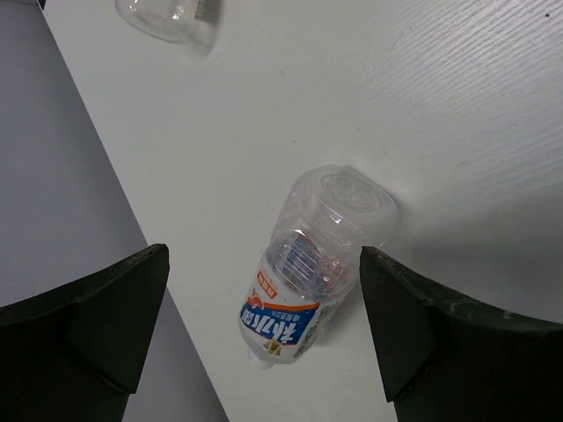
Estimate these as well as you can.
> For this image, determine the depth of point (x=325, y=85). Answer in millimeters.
~245 millimeters
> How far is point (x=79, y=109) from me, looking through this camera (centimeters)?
~53.9 centimeters
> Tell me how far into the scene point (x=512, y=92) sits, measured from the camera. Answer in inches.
~7.0 inches
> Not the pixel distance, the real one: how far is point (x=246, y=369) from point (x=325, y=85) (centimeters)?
~33.3 centimeters
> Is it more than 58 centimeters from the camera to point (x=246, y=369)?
no
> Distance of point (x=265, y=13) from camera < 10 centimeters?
no
